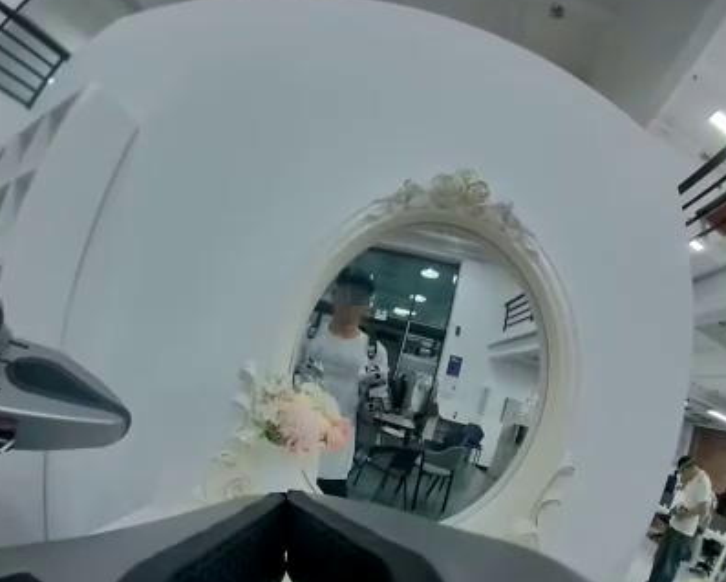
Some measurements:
Operator: Answer this for the image: point (363, 246) closer to the camera than point (194, 193)? True or false?
Robot: True
Operator: Answer this for the image: point (99, 138) closer to the camera than point (48, 226)? True or false?
Robot: False
Operator: Can you tell if point (198, 269) is more than 80 cm away from the camera? True or false?
Robot: False
Operator: depth from camera for point (70, 220)
Robot: About 58.3 cm
Operator: How far into the scene is point (441, 127), counting from the camera?
Robot: About 59.2 cm
